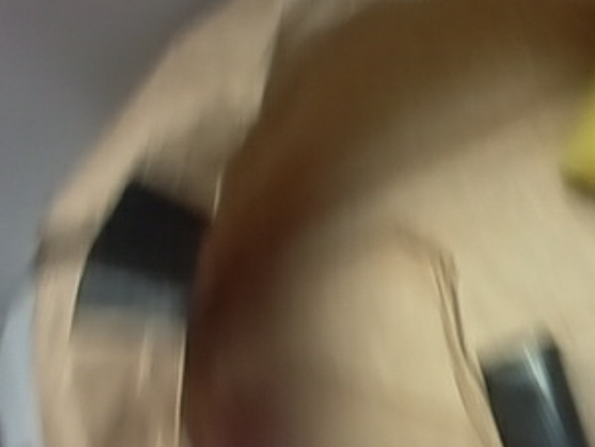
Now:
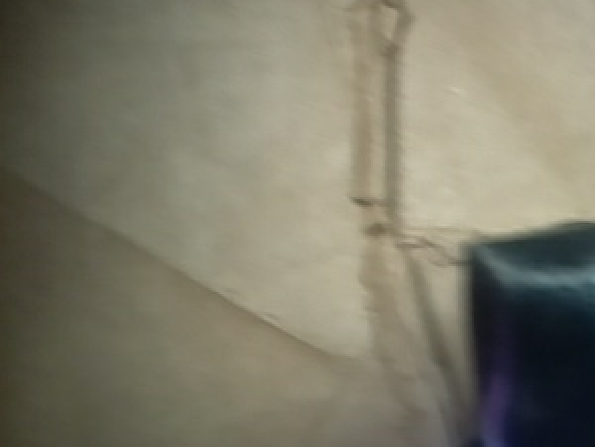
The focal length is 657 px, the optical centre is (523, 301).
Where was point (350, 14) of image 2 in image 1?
[436, 271]
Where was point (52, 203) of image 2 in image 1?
[329, 371]
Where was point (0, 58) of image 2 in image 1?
[297, 315]
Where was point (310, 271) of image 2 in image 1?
[438, 380]
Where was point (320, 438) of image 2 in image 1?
out of view
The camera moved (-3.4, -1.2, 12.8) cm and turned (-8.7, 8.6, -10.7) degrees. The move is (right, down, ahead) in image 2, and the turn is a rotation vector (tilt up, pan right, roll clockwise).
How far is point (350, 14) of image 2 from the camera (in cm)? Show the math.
Match in image 1: (436, 271)
Lens distortion: small
With the camera's turn undone = (436, 271) rotated by (8.7, -8.6, 10.7) degrees = (347, 141)
Parallax in y = 141 − 14 = 127 px
Pixels from centre = 141 − 301 = -160 px
Depth = (focal length × move down − pixels from centre × move ahead) ÷ parallax = (657 × (-1.2) − (-160) × 12.8) ÷ 127 = (-788.4 − (-2048)) ÷ 127 = 1259.6 ÷ 127 = 9.9 cm
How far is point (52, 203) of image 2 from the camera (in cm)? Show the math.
Match in image 1: (329, 371)
Lens distortion: too large to triangulate
Estimated depth ≈ 9.3 cm
